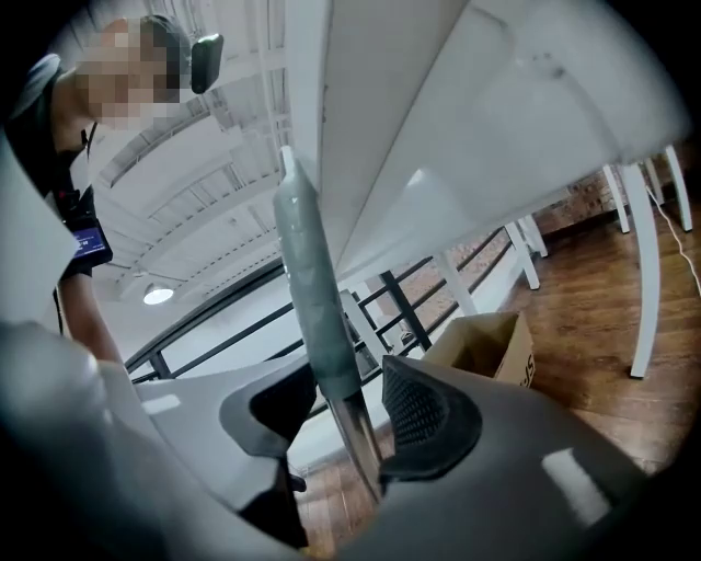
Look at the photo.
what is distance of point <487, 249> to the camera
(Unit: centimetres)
157 centimetres

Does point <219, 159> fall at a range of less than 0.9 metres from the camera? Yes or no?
no

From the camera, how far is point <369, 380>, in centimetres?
77 centimetres

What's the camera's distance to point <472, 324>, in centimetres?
59 centimetres

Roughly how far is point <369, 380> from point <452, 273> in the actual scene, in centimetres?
67 centimetres

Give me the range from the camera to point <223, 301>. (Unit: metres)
0.68 metres

